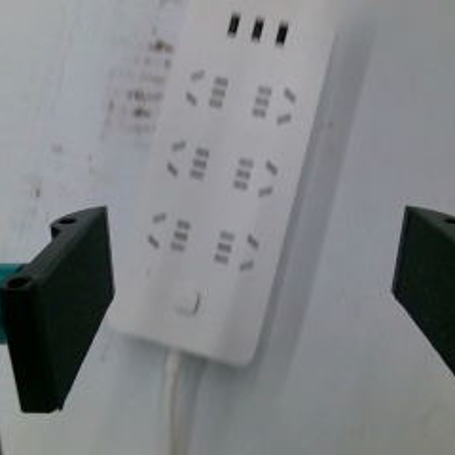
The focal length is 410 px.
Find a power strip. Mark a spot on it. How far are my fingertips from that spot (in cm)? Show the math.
Where the fingertips would meet: pixel (253, 254), depth ~ 11.4 cm
Power strip: pixel (196, 268), depth ~ 22.8 cm
Ahead = object depth - fingertip depth = 22.8 - 11.4 = 11.4 cm
Right of the fingertips ~ -2.2 cm
Down from the fingertips ~ 1.5 cm
Total distance = sqrt(ahead**2 + right**2 + down**2) = sqrt(11.4**2 + (-2.2)**2 + 1.5**2) = 11.7 cm
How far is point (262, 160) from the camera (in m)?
0.228
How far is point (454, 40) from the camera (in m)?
0.249
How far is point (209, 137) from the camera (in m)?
0.232
